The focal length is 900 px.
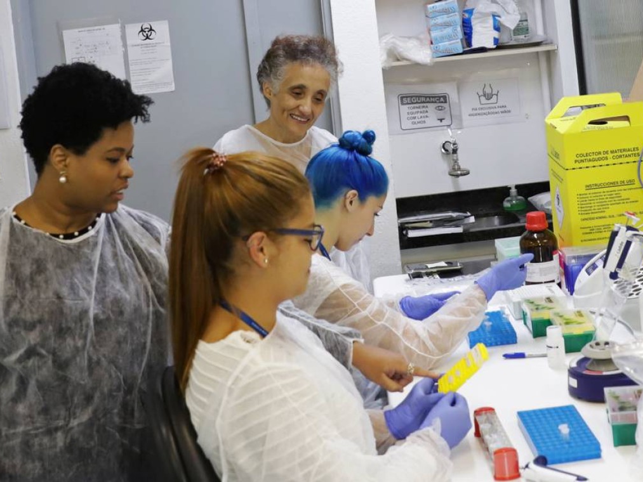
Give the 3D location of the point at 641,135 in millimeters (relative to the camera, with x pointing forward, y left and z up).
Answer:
(2388, -842, 278)

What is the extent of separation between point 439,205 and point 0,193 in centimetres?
184

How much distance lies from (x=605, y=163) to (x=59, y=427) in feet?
5.13

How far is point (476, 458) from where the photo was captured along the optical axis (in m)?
1.47

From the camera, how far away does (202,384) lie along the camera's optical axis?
4.23 feet

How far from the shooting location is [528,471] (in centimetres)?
135

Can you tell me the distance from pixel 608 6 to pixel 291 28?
3.73ft

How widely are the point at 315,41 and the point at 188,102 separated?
0.81 metres

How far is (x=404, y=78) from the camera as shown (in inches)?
153

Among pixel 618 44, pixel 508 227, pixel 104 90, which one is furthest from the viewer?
pixel 508 227

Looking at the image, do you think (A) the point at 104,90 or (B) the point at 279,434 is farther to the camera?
(A) the point at 104,90

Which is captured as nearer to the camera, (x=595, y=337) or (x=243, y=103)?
(x=595, y=337)

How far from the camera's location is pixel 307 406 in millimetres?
1237

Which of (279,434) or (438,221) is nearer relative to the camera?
(279,434)

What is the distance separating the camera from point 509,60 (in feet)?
12.7

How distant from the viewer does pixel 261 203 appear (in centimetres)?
128

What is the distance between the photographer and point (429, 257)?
12.0 feet

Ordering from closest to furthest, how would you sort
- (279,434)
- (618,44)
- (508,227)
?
(279,434) → (618,44) → (508,227)

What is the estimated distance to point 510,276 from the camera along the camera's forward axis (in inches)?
83.7

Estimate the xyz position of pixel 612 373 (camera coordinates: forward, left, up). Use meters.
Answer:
(1.59, -0.51, -0.23)

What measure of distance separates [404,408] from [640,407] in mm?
428

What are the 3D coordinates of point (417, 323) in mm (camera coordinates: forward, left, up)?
(2001, -214, -182)

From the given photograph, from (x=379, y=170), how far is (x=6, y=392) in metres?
0.96
